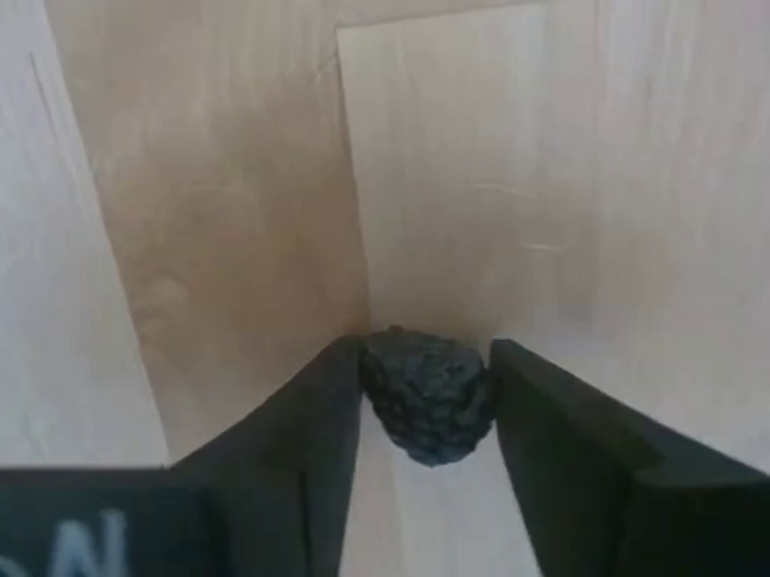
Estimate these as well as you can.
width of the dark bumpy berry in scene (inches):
1
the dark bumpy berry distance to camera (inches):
4
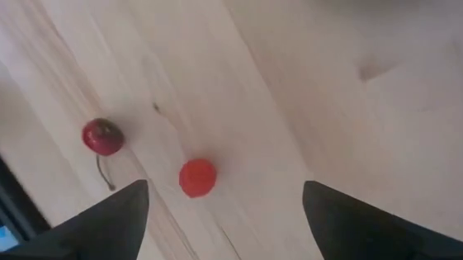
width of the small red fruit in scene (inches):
1
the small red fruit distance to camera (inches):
6
